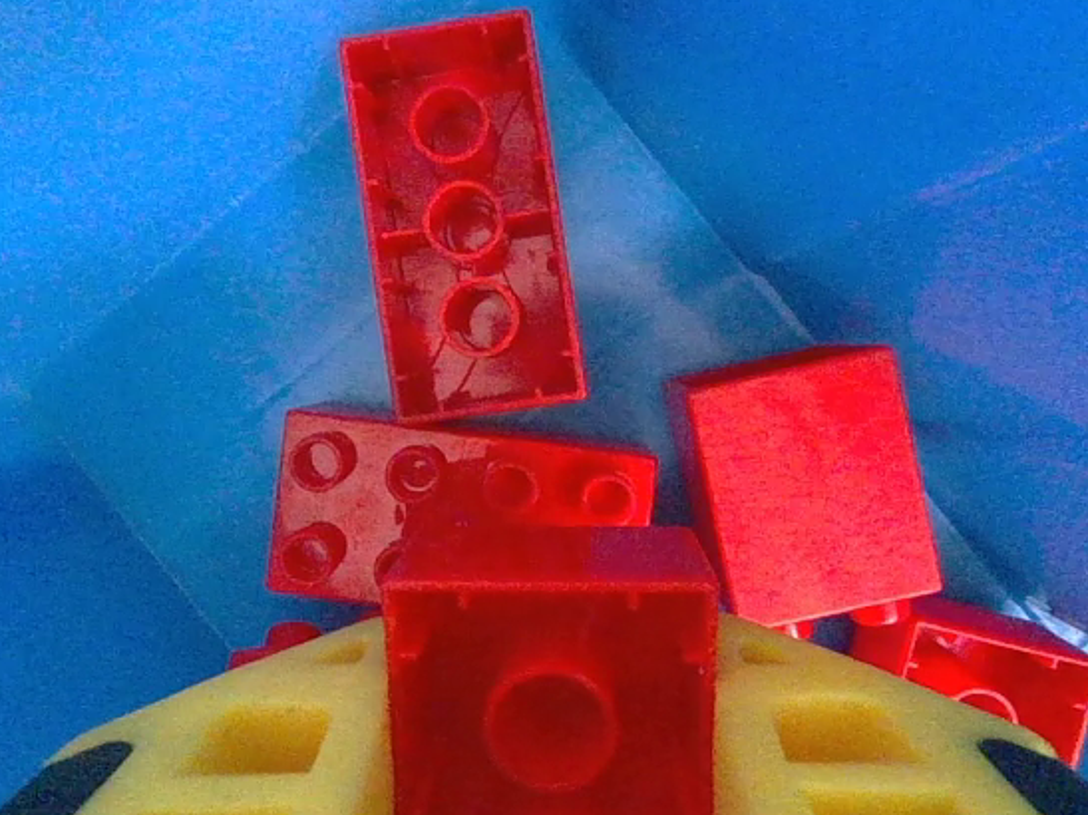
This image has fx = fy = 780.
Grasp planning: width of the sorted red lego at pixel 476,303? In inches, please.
1.2 in
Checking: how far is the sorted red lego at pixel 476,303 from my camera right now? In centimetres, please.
13.1 cm
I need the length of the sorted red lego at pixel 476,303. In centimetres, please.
6.2 cm
